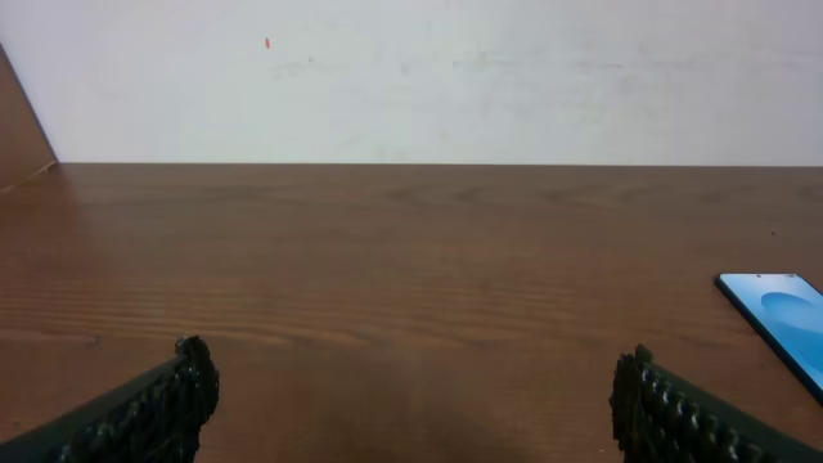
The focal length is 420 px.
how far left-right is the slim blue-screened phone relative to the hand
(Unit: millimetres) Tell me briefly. Just about 305 millimetres to the right.
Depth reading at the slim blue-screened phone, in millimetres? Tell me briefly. Roughly 349 millimetres from the viewpoint.
